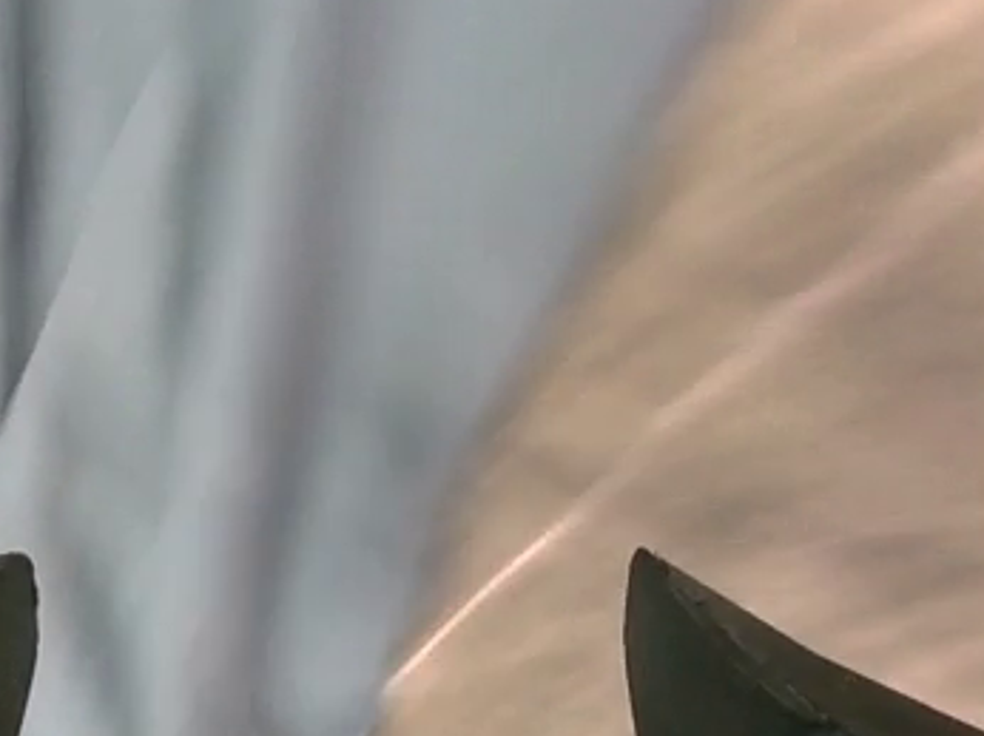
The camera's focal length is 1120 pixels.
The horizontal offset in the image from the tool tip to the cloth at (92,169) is 4.7 cm to the left.
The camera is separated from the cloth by 21.2 cm.
